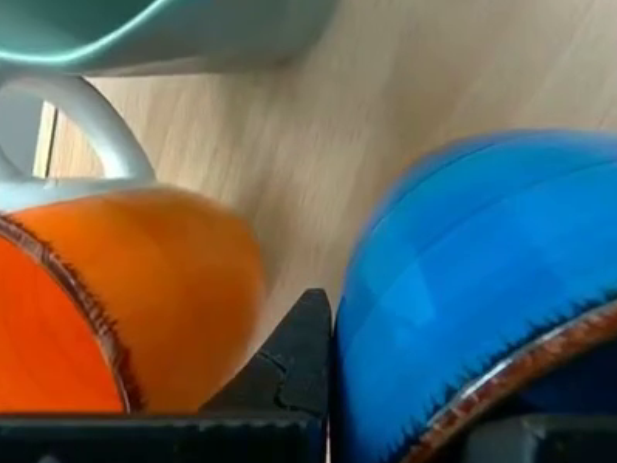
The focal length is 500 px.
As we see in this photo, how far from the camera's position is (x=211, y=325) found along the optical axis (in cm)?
12.2

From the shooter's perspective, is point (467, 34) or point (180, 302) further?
point (467, 34)

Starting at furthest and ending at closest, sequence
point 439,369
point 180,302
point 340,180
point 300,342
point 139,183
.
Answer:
point 340,180 → point 139,183 → point 180,302 → point 300,342 → point 439,369

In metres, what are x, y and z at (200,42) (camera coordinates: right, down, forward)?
(-0.022, -0.039, 0.101)

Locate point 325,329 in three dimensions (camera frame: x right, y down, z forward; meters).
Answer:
(0.003, 0.017, 0.086)

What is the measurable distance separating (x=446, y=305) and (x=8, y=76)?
0.111 metres

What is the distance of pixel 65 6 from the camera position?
0.405 ft

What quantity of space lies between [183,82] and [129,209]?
82mm

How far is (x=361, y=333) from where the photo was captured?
0.247 ft

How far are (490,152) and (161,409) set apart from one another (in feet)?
0.252

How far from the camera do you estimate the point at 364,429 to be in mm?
65

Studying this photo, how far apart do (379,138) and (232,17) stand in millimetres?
79

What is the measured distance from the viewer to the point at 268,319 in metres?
0.194

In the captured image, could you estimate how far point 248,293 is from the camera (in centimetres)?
15.3

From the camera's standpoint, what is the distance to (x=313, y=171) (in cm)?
17.6

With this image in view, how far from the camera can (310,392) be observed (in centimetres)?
6.4

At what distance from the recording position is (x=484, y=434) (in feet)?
0.150

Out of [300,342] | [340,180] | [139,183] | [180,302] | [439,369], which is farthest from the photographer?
[340,180]

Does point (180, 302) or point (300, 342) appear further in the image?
point (180, 302)

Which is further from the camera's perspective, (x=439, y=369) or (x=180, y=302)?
(x=180, y=302)

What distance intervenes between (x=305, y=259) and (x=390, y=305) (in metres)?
0.112

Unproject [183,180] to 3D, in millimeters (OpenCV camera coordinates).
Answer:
(-48, -20, 192)

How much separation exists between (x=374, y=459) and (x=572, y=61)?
0.447 feet
